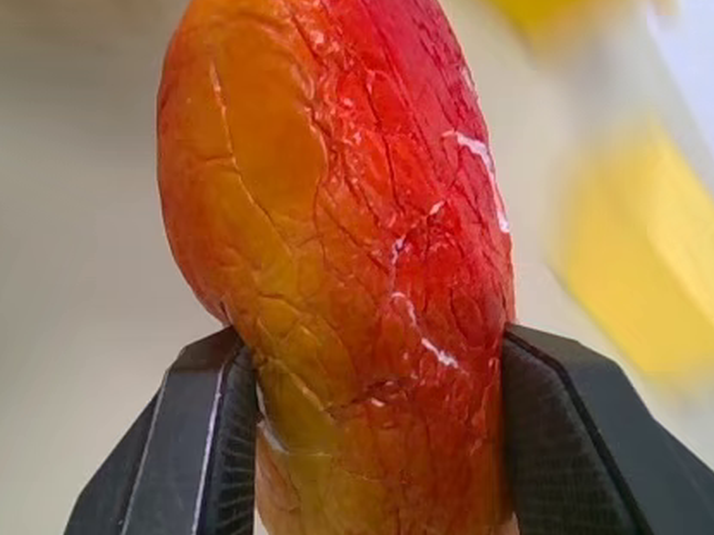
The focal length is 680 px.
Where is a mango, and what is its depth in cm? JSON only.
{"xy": [343, 301], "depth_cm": 7.7}
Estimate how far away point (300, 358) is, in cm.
7.9
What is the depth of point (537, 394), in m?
0.075
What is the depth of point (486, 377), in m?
0.082
